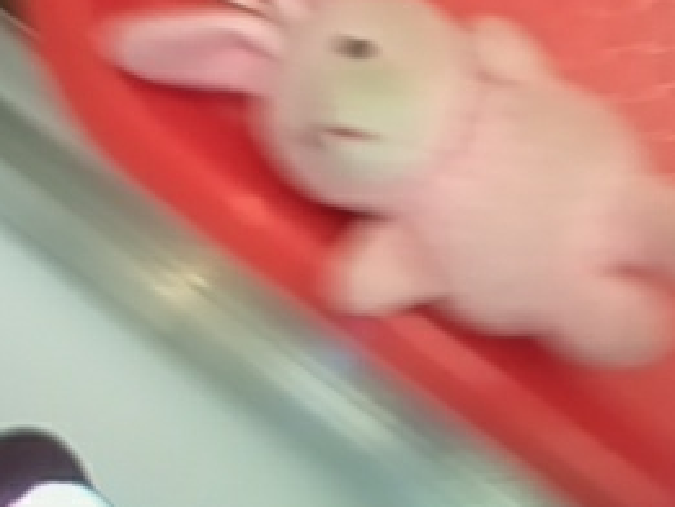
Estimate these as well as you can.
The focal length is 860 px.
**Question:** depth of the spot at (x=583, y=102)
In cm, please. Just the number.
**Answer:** 12.7

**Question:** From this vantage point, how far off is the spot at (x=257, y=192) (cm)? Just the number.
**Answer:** 14.3

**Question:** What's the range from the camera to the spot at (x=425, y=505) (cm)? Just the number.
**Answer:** 15.2

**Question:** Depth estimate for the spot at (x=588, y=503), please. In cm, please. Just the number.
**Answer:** 13.6

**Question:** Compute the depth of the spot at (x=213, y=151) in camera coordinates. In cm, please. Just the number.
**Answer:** 14.5

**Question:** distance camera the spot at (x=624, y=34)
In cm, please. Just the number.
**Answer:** 14.6

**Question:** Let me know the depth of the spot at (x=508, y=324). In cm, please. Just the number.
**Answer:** 12.8

